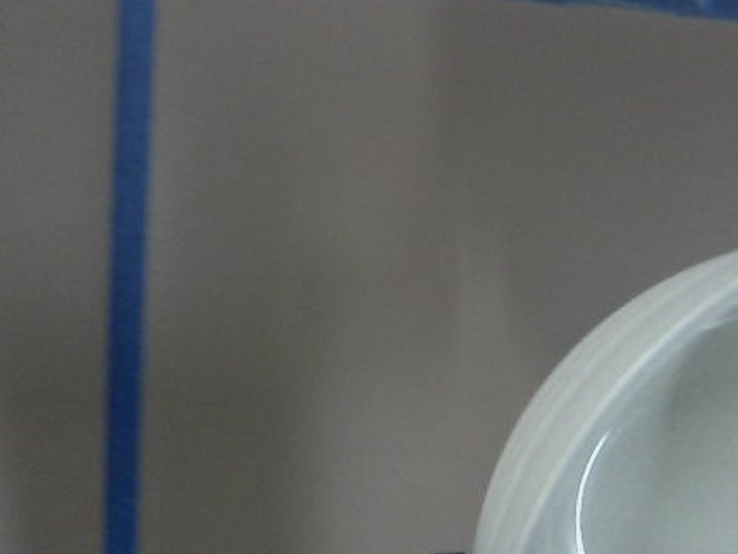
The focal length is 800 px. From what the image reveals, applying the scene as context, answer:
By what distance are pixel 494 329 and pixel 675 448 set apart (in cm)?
7.9

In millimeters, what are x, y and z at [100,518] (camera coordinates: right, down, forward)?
(-83, 75, 248)

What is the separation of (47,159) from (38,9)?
0.129 ft

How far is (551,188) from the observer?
9.95 inches

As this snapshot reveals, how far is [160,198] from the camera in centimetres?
23.5

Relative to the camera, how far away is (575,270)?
25.9 cm

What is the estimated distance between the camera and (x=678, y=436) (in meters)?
0.19

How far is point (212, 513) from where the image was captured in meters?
0.25

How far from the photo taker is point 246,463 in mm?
252

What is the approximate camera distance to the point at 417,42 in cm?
23.9

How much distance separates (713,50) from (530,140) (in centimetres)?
6.7

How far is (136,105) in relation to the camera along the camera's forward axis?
0.755ft

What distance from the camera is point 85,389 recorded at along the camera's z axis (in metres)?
0.24

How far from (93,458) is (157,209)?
7.8 centimetres

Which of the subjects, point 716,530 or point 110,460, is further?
point 110,460

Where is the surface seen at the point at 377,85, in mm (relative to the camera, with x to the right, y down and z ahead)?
(3, -57, 239)

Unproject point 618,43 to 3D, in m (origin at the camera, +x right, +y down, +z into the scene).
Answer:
(0.078, -0.073, 0.248)

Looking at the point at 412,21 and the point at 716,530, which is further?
the point at 412,21

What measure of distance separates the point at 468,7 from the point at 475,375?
0.11 m

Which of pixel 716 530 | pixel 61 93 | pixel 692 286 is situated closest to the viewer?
pixel 692 286

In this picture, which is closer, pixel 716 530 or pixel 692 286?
pixel 692 286

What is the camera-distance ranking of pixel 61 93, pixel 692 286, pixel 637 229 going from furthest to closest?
pixel 637 229, pixel 61 93, pixel 692 286

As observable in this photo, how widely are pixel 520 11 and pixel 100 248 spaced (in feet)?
0.47
